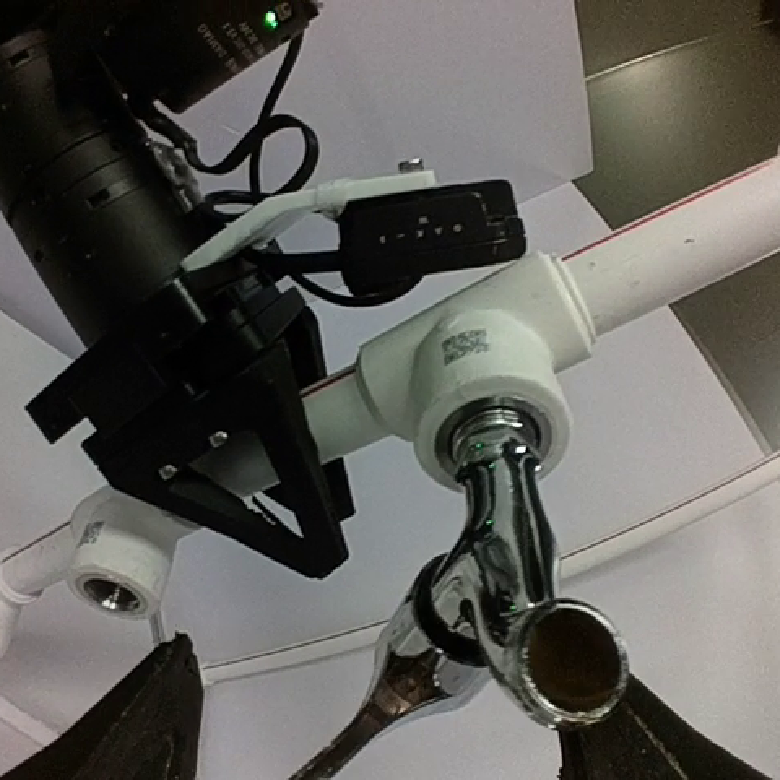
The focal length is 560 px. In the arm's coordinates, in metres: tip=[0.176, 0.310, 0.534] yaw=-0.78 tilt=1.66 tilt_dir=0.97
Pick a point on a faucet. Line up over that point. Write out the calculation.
Faucet: at (514, 546)
Where the gripper would land: (385, 670)
Offset right in the image ≈ -0.008 m (measured parallel to the ground, though from here the point appears right of the landing spot)
Offset up in the image ≈ 0.009 m
Image right, in the arm's axes = (cos(yaw), sin(yaw)) = (cos(-0.78), sin(-0.78)) = (0.711, -0.703)
Image up, in the arm's axes = (-sin(yaw), cos(yaw)) = (0.703, 0.711)
Move = offset right * image right + offset up * image up = -0.008 * (0.711, -0.703) + 0.009 * (0.703, 0.711) = (0.001, 0.012) m
Goal = tip + move = (0.176, 0.310) + (0.001, 0.012) = (0.177, 0.322) m
Distance to move = sqrt(0.001^2 + 0.012^2) = 0.012 m
Already lined up (within 0.02 m)? 0.012 < 0.02, so yes
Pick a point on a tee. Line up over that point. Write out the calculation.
Tee: at (491, 366)
Where the gripper would land: (385, 670)
Offset right in the image ≈ -0.030 m (measured parallel to the ground, though from here the point appears right of the landing spot)
Offset up in the image ≈ 0.043 m
Image right, in the arm's axes = (cos(yaw), sin(yaw)) = (cos(-0.78), sin(-0.78)) = (0.711, -0.703)
Image up, in the arm's axes = (-sin(yaw), cos(yaw)) = (0.703, 0.711)
Move = offset right * image right + offset up * image up = -0.030 * (0.711, -0.703) + 0.043 * (0.703, 0.711) = (0.009, 0.052) m
Goal = tip + move = (0.176, 0.310) + (0.009, 0.052) = (0.185, 0.362) m
Distance to move = sqrt(0.009^2 + 0.052^2) = 0.053 m
Already lined up (within 0.02 m)? 0.053 >= 0.02, so no
